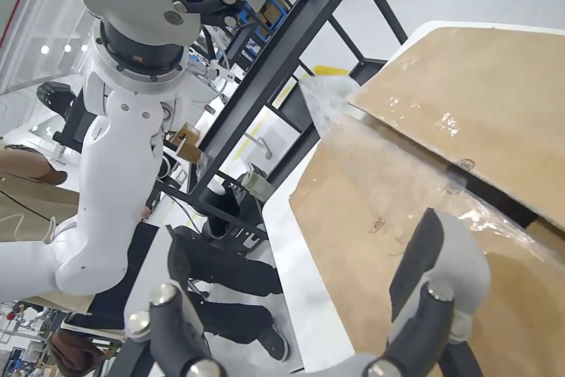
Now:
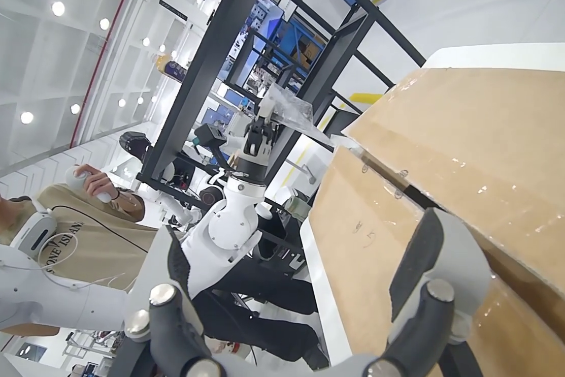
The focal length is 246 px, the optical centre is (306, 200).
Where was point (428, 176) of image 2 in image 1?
[503, 164]
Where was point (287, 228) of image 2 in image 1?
[242, 206]
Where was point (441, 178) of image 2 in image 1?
[528, 168]
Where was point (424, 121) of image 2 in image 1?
[468, 89]
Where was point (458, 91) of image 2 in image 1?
[510, 56]
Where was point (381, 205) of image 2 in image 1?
[411, 196]
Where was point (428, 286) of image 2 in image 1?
on the gripper
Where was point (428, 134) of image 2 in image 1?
[482, 106]
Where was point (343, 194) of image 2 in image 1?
[344, 176]
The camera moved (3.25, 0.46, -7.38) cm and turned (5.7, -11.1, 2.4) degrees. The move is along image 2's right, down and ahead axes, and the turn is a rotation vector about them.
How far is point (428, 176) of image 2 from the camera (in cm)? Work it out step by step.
In image 1: (503, 164)
Lens distortion: too large to triangulate
Depth by eye ≈ 17.2 cm
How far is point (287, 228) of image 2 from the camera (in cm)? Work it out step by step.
In image 1: (242, 206)
Lens distortion: small
With the camera's turn undone = (242, 206) rotated by (-5.7, 11.1, -2.4) degrees = (292, 232)
Parallax in x = 292 − 287 = 5 px, too small to triangulate
Depth by eye ≈ 138.6 cm
